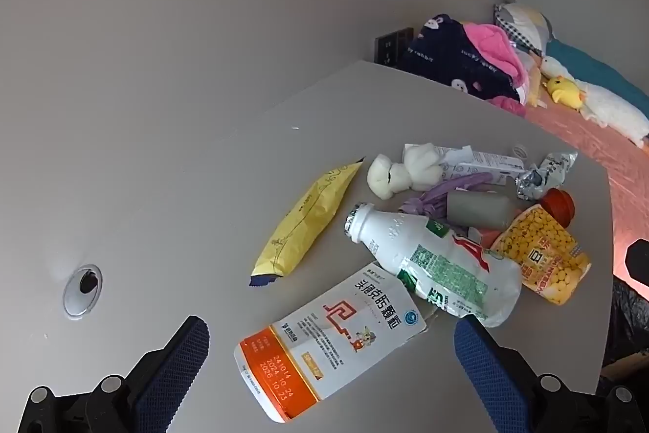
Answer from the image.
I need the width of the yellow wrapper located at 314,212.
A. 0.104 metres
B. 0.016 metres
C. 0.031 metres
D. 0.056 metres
C. 0.031 metres

